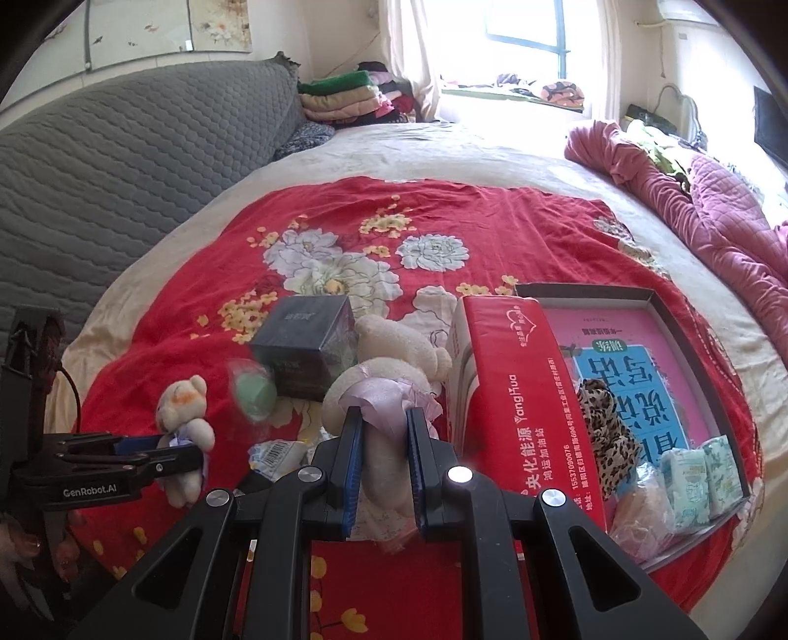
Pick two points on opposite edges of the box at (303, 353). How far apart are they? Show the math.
Real size ~ 9.7 cm
Opposite edges: (303, 296), (304, 398)
Apparent size = sqrt((304 - 303)**2 + (398 - 296)**2) = 102 px
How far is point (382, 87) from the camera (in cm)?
171.2
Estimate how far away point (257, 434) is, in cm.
24.7
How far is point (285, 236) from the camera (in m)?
0.511
